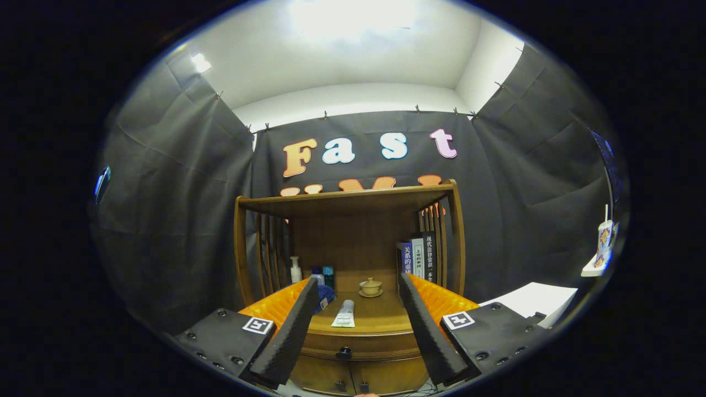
Query: How much deeper does the white pump bottle at [296, 270] sit in the image than the white tube at [345, 313]? Report lengths in m. Roughly is fine.
Result: 0.24
Query: From the camera, how far is the countertop at [381, 320]? Report lengths in m. Roughly is fine.
Result: 0.41
Query: distance from camera to the saucer at [372, 295]? Report lengths in m. Roughly is fine.
Result: 0.59
Query: What is the distance between the camera and the point at [313, 135]? Report lengths in m. Roughly is fine.
Result: 1.34
Query: Please give distance of the white tube at [345, 313] from the countertop at [381, 320]. Report lengths in m. Roughly is fine.
Result: 0.11
Query: Give the 3D distance separating the point at [468, 231] and the point at [246, 140]. Report lengths in m. Roughly is fine.
Result: 1.91
Query: How far is the white pump bottle at [296, 270] to the saucer at [372, 295]? Report lengths in m. Roughly is fine.
Result: 0.32
